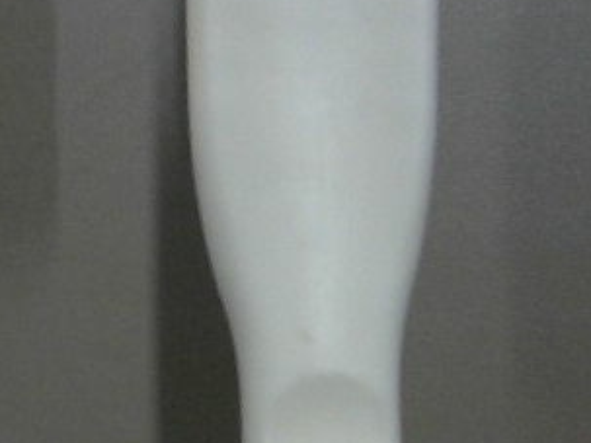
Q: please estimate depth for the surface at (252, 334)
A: 15.8 cm
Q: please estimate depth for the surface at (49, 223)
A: 25.0 cm
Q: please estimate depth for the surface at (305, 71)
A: 16.0 cm
